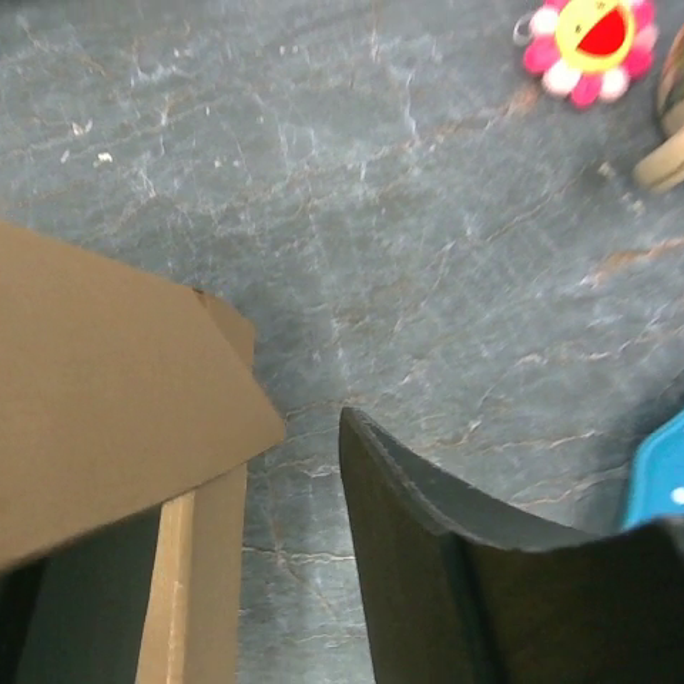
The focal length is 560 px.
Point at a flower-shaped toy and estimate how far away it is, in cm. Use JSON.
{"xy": [592, 46], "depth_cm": 27.8}
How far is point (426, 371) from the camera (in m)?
0.27
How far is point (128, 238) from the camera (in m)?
0.30
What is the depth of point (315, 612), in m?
0.26
